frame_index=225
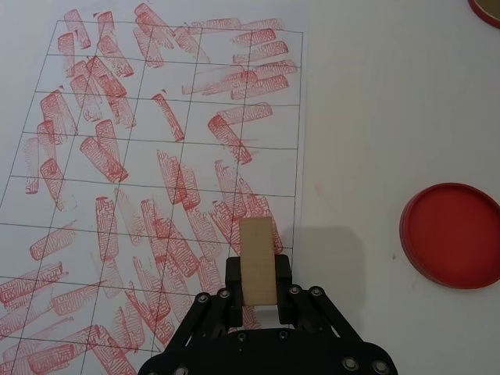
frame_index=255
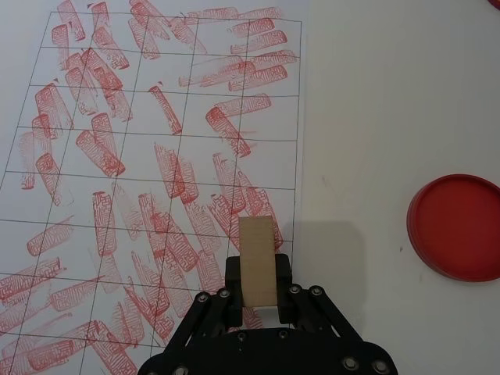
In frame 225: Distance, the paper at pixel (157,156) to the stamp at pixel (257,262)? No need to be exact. Roughly 4 inches in a straight line.
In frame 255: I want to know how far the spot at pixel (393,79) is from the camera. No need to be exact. Roughly 8 inches.
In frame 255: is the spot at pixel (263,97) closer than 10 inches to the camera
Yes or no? yes
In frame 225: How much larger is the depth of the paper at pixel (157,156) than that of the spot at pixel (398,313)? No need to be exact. 1 inch behind.
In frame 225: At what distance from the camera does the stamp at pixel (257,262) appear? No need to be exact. 6 inches from the camera.
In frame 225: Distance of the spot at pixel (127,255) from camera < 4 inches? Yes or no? no
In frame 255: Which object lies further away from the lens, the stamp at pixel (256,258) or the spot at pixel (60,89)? The spot at pixel (60,89) is farther.
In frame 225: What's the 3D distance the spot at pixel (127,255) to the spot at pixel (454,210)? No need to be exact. About 8 inches, straight-line.
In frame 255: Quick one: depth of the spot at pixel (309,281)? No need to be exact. About 7 inches.
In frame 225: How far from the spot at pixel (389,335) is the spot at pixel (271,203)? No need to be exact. The distance is about 4 inches.
